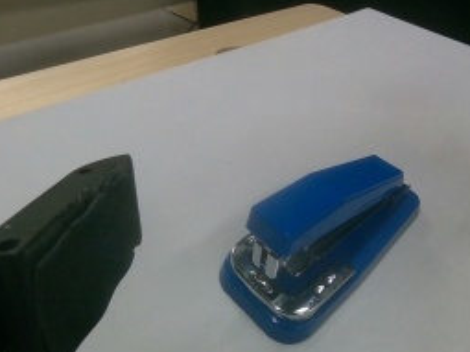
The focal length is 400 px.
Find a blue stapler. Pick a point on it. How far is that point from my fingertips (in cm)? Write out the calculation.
Where the fingertips would meet: pixel (318, 170), depth ≈ 11.4 cm
Blue stapler: pixel (325, 227), depth ≈ 18.5 cm
Forward = object depth - fingertip depth = 18.5 - 11.4 = 7.1 cm
Right of the fingertips ≈ 0.9 cm
Down from the fingertips ≈ 3.1 cm
Straight-line distance = sqrt(forward^2 + right^2 + down^2) = sqrt(7.1^2 + 0.9^2 + 3.1^2) = 7.8 cm
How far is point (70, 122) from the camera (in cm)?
29.7
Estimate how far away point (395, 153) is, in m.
0.315
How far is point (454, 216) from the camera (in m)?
0.268
